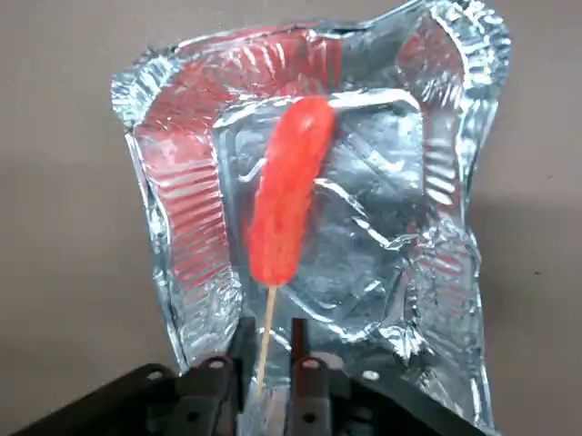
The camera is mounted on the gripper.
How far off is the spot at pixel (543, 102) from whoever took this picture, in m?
0.171 m
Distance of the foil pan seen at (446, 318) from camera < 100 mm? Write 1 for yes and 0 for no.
0
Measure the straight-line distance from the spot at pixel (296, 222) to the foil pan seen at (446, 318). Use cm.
8.4 cm
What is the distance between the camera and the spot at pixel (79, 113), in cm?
19.9 cm
